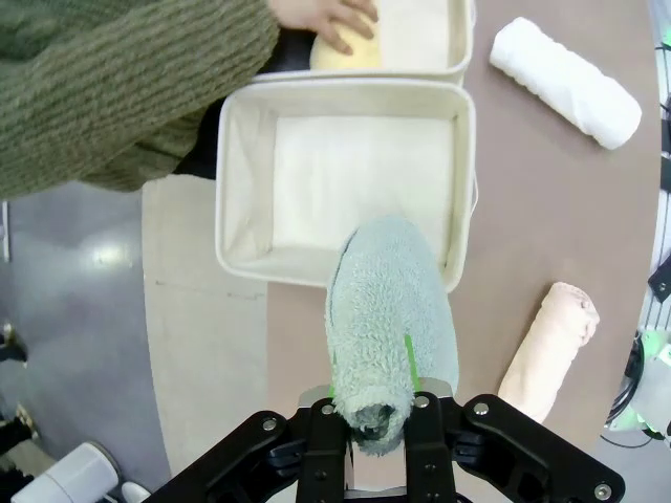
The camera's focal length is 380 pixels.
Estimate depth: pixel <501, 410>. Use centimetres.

That's 9.7 cm.

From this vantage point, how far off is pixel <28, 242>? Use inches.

The camera is 78.9 in from pixel <28, 242>.

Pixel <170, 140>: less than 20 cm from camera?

no

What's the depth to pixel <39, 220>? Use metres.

The depth is 1.936 m.

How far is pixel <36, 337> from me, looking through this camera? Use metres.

I'd estimate 2.146 m.

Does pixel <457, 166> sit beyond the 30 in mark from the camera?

no

